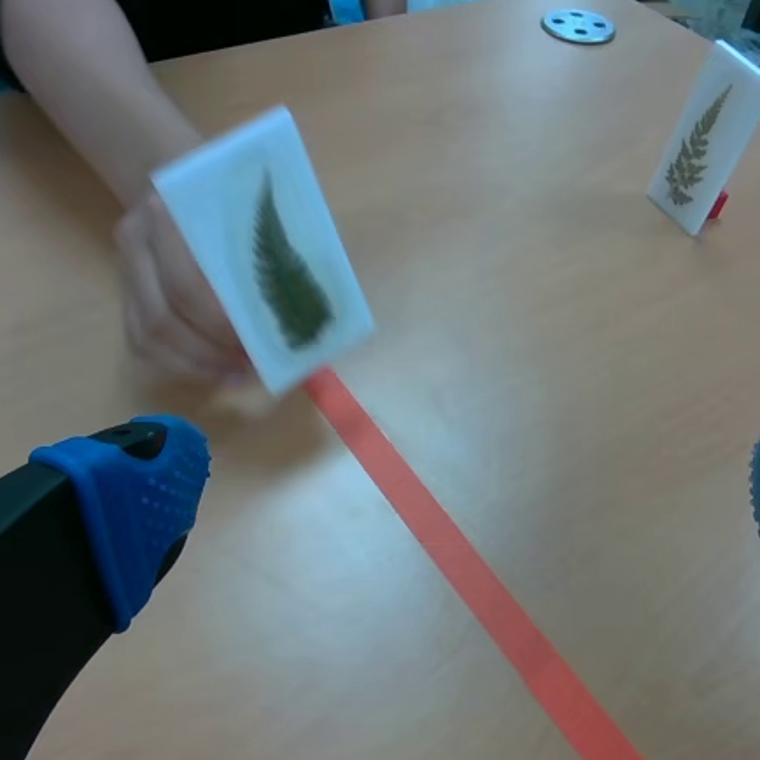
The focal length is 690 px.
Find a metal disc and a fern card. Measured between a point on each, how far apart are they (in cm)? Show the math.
Metal disc: at (578, 23), depth ≈ 64.2 cm
Fern card: at (267, 251), depth ≈ 27.9 cm
Gap across the image ≈ 36.6 cm
Depth gap = 64.2 - 27.9 = 36.3 cm
Distance = √(gap across the image² + depth gap²) = √(36.6² + 36.3²) = 51.5 cm
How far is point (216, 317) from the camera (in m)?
0.304
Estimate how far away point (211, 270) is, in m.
0.269
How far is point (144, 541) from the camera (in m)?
0.093
